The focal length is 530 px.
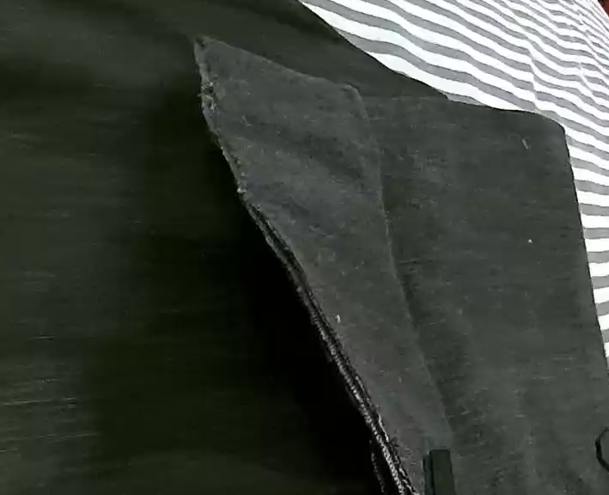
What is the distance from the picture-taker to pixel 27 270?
0.111m

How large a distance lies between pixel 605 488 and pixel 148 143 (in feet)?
0.797

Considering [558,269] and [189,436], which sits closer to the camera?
[189,436]

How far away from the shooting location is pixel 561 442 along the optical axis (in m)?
0.197

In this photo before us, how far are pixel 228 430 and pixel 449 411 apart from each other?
0.252ft

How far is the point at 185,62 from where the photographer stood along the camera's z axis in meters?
0.155

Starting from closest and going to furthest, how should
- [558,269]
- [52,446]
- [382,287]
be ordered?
[52,446]
[382,287]
[558,269]

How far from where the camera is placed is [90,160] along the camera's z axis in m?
0.129

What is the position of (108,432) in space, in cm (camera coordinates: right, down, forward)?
(-4.6, 4.0, 11.0)

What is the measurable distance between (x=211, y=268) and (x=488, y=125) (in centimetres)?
15.8

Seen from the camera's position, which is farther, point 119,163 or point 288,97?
point 288,97

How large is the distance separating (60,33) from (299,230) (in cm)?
9.2

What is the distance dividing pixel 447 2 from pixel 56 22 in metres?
0.230

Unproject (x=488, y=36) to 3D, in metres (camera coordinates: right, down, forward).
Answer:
(0.107, -0.135, 0.298)

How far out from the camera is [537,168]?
0.801 feet

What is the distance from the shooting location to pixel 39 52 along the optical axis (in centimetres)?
12.7

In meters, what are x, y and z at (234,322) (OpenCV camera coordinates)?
(-0.019, 0.020, 0.140)

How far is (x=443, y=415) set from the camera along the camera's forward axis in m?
0.160

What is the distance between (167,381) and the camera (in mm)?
124

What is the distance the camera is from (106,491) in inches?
4.10

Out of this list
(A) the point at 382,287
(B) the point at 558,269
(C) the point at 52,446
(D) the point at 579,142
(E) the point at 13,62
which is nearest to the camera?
(C) the point at 52,446

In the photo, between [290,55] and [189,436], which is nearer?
[189,436]

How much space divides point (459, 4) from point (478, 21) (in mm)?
18
